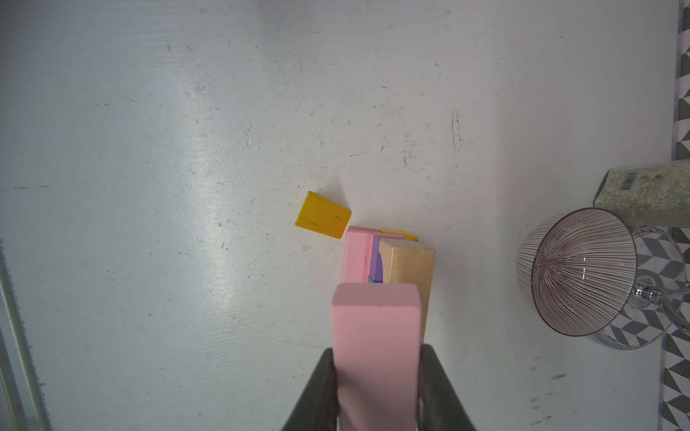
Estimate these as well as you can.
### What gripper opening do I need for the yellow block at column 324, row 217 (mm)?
29mm

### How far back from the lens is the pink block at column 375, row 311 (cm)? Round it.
8cm

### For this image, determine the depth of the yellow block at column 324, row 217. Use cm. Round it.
22cm

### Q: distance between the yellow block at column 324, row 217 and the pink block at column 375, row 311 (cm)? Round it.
15cm

